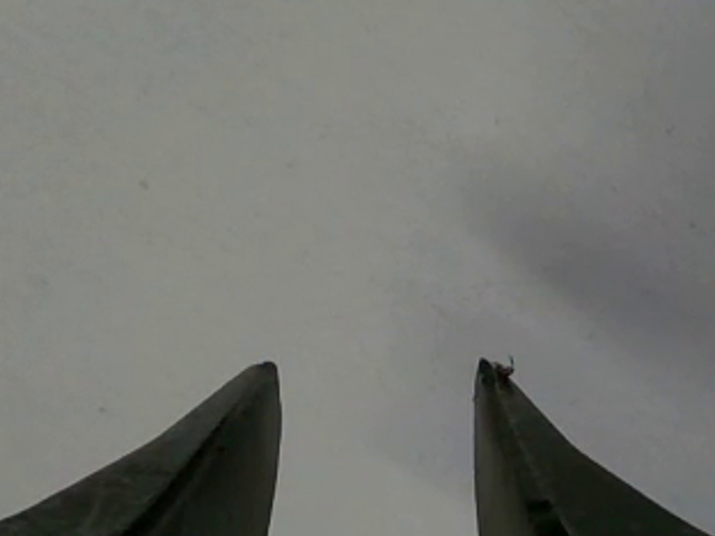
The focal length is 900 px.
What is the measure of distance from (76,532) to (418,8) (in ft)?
0.433

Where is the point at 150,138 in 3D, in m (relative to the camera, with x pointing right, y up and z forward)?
(-0.047, 0.029, 0.206)

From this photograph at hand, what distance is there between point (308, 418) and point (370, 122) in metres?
0.089

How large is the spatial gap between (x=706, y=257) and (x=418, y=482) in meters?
0.103

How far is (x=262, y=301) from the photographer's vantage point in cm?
22.7

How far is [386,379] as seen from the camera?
0.773 feet

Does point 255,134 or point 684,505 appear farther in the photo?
point 684,505

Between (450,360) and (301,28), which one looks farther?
(450,360)

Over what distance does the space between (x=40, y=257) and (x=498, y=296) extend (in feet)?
0.373

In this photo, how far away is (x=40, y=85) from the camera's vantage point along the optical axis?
0.203 m

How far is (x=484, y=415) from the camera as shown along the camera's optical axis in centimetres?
12.9

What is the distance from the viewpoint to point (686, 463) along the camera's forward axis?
0.784 feet

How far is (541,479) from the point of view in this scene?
0.309ft

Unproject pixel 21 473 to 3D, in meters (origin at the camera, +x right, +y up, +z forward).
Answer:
(-0.099, -0.061, 0.271)

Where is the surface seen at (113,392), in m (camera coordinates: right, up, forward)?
(-0.066, -0.034, 0.249)

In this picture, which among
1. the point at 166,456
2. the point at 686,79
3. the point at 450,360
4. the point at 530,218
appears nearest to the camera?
the point at 166,456

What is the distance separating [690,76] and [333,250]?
8.9cm

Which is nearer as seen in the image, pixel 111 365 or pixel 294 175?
pixel 294 175

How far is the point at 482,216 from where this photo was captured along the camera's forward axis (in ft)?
0.677

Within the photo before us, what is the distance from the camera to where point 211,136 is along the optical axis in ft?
0.669

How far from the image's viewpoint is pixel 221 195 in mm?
212

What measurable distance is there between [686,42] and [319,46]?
0.075 m

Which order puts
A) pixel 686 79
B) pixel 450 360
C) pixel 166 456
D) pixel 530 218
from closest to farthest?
pixel 166 456 → pixel 686 79 → pixel 530 218 → pixel 450 360
